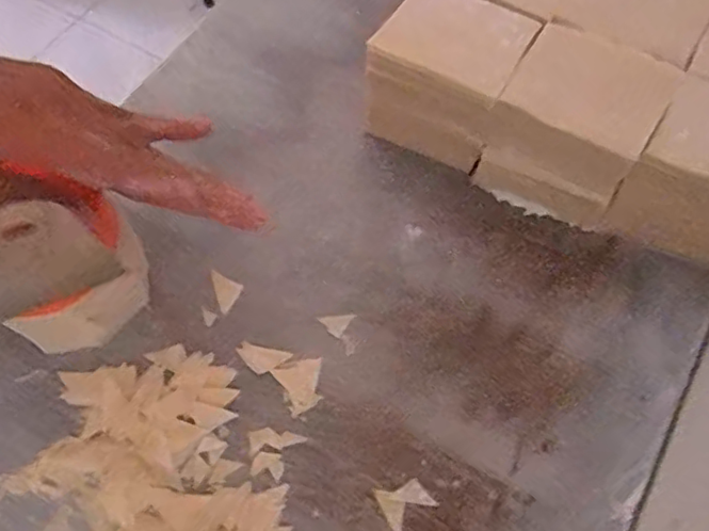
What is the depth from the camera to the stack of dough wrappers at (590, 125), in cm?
37.4
